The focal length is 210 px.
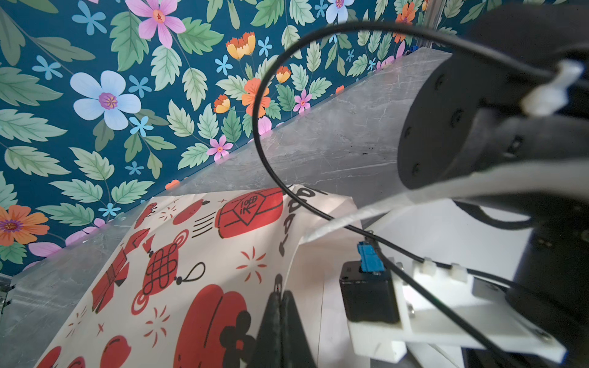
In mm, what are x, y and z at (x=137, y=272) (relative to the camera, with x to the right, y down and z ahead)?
(-148, 81, 209)

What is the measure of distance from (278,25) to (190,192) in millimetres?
364

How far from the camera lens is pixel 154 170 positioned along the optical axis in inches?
17.02

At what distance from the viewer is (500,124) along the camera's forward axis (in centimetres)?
7.1

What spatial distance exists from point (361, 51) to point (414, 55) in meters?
0.19

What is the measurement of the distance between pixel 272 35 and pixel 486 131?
1.467 feet

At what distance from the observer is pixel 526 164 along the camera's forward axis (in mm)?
73

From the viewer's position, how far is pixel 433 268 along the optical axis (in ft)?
0.41

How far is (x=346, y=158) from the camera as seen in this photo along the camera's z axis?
410 millimetres

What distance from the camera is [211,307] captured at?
0.464 ft

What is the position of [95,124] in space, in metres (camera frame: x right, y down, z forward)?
(-0.311, -0.098, 0.342)

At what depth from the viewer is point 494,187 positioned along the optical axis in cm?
7.9

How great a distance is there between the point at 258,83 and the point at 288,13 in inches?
5.35

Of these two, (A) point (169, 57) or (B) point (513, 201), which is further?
(A) point (169, 57)

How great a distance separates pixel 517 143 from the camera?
7.2cm

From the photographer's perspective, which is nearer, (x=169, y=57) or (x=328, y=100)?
(x=169, y=57)

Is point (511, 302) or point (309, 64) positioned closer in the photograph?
point (511, 302)

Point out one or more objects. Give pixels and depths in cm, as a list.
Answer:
- paper bag (191, 255): 18.2 cm
